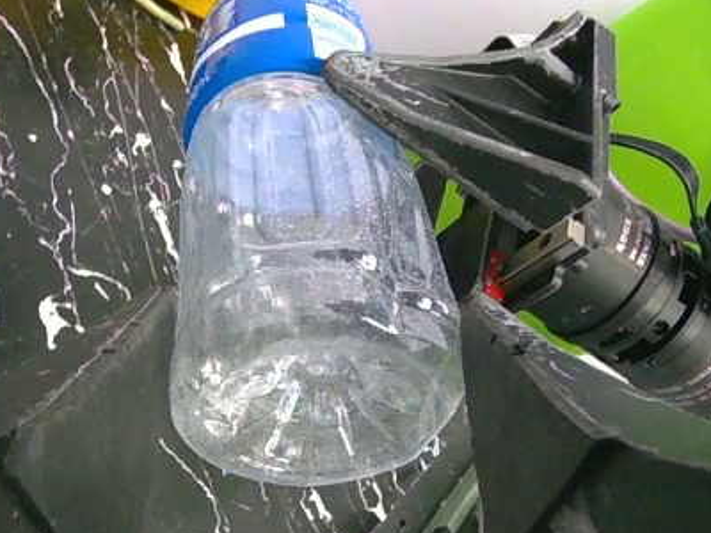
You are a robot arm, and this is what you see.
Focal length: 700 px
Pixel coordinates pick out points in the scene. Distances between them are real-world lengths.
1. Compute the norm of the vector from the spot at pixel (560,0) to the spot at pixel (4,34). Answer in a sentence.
Measured in 3D, the distance from the spot at pixel (560,0) to the spot at pixel (4,34) is 0.655 m.
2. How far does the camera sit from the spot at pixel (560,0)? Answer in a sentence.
The picture puts the spot at pixel (560,0) at a depth of 0.813 m.
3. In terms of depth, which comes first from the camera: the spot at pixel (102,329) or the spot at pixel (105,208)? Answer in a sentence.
Of the spot at pixel (102,329) and the spot at pixel (105,208), nearest the camera position is the spot at pixel (102,329).
